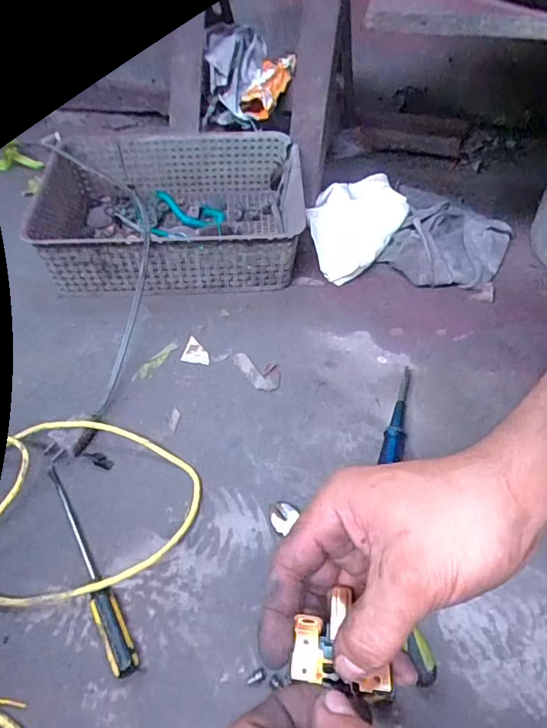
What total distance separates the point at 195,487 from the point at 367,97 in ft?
2.335

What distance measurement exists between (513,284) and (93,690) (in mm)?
659

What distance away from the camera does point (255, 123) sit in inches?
29.75

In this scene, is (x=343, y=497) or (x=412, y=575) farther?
(x=343, y=497)

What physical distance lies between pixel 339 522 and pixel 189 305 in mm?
487

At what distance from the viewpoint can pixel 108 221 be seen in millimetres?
752

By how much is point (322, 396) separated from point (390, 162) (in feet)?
1.722

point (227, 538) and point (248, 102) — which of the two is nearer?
point (227, 538)

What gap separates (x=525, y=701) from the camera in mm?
383

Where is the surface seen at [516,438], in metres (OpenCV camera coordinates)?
(0.105, 0.032, 0.219)

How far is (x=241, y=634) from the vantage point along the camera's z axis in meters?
0.412

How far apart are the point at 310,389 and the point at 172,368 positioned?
0.164 meters

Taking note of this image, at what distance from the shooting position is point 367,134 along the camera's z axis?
906mm

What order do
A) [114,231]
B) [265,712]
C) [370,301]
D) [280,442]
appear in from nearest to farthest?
[265,712] → [280,442] → [370,301] → [114,231]

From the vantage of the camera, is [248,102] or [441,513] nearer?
[441,513]

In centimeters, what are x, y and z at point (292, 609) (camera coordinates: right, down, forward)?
(0.9, 11.3, 23.3)

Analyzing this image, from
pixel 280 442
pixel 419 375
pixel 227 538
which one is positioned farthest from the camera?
pixel 419 375

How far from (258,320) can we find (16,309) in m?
0.331

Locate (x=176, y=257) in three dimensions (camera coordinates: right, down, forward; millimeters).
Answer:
(-121, -133, 634)

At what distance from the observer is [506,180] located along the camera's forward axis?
2.891ft

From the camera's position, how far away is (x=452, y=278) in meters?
0.683

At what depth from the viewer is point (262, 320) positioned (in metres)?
0.644

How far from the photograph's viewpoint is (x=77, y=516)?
1.575 feet
